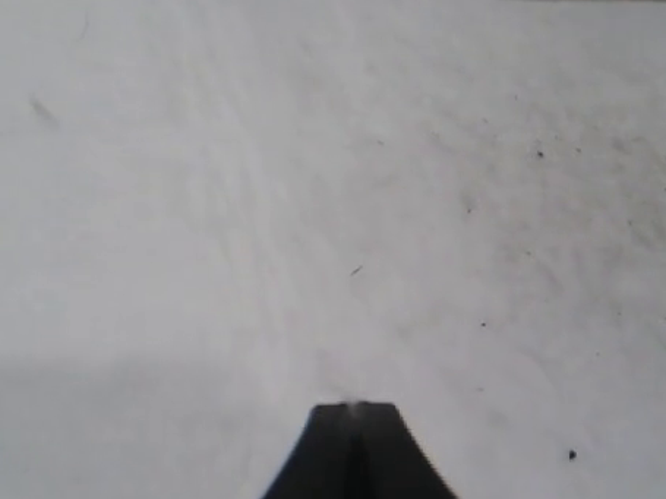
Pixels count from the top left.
- Checking: how far is the point at 65,226 from my camera right now in millimetres?
- 234 mm
- In this picture, how far from the camera is the point at 644,438 in millimetres?
- 252 mm
- From where this photo was taken, how far away is the point at 322,180 in millimetres?
- 279 mm
- depth of the point at 138,120
(in millimetres)
- 270 mm
